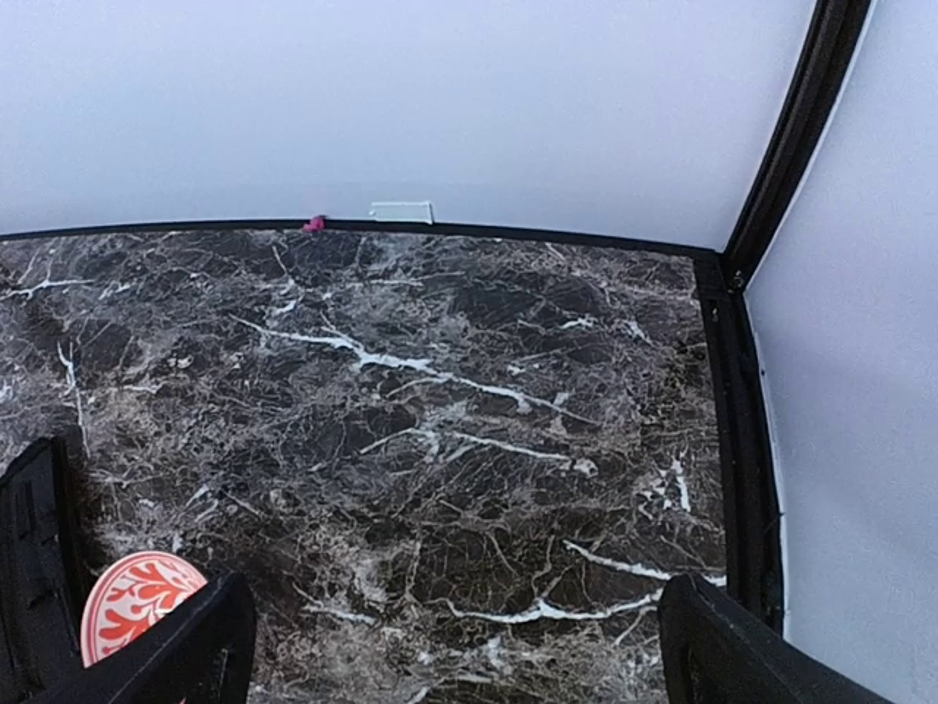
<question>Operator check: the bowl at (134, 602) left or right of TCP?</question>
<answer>left</answer>
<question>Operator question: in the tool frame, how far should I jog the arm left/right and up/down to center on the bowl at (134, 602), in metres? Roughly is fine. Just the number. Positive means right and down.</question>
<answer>-0.20, 0.16</answer>
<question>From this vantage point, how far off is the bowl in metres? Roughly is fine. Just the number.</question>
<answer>0.24</answer>
